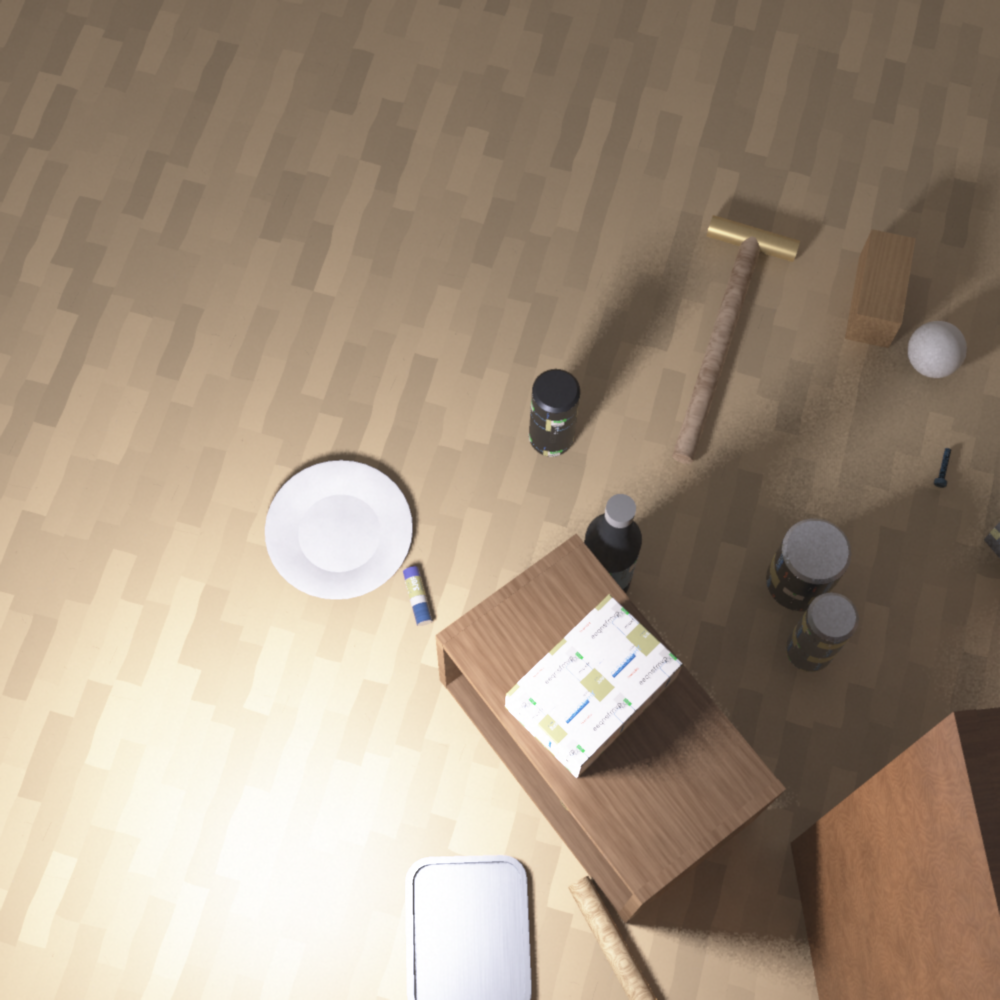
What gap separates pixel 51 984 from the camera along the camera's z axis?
162.3cm

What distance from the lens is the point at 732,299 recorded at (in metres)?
1.88

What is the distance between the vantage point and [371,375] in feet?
6.13

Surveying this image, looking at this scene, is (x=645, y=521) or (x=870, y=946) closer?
(x=870, y=946)

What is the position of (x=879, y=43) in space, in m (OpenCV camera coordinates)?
(0.491, -0.591, 2.044)

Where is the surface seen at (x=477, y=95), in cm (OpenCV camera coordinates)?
(-2.9, -51.5, 200.9)

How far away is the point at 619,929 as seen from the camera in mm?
1649

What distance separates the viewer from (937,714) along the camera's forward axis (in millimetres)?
1733

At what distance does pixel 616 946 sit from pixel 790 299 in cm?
79.4

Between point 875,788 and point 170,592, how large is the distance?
0.83 m

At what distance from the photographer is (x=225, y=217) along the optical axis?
6.371 feet

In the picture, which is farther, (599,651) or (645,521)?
(645,521)

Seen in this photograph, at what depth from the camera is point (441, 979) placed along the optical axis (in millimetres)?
1626

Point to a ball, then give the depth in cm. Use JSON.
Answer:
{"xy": [937, 349], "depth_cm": 182.1}

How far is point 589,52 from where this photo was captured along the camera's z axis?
6.672 feet

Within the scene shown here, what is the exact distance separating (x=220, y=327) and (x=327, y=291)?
135 millimetres

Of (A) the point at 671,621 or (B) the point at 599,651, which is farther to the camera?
(A) the point at 671,621

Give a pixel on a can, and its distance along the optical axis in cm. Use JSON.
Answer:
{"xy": [808, 563], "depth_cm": 167.7}

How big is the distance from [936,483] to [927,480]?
14 mm
